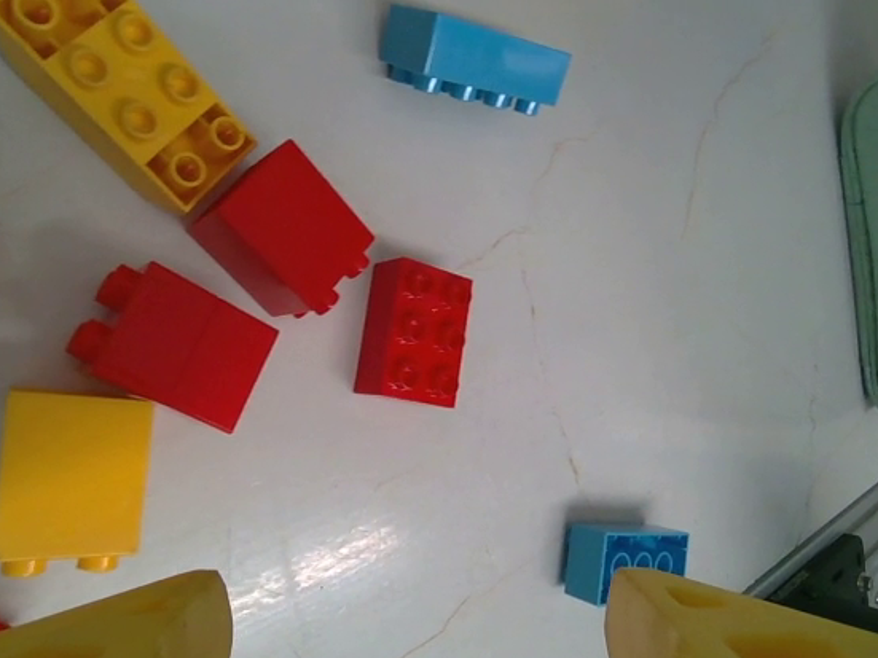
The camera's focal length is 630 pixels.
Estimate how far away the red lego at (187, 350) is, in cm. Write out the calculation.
Physical size ≈ 3.8 cm
Opposite edges: (118, 316), (253, 383)
Size in pixels = √((253 - 118)² + (383 - 316)²) = 151 px
Depth = focal length · physical size / size in pixels = 630 · 3.8 / 151 = 15.9 cm
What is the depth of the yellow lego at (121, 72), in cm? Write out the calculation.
Physical size ≈ 3.4 cm
Opposite edges: (71, 123), (161, 33)
Size in pixels = √((161 - 71)² + (123 - 33)²) = 127 px
Depth = focal length · physical size / size in pixels = 630 · 3.4 / 127 = 16.9 cm
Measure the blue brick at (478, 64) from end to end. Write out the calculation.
Physical size ≈ 6.9 cm
Opposite edges: (382, 37), (560, 88)
Size in pixels = √((560 - 382)² + (88 - 37)²) = 185 px
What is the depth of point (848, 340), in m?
0.455
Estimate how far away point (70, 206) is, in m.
0.172
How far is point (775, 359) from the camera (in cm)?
39.3
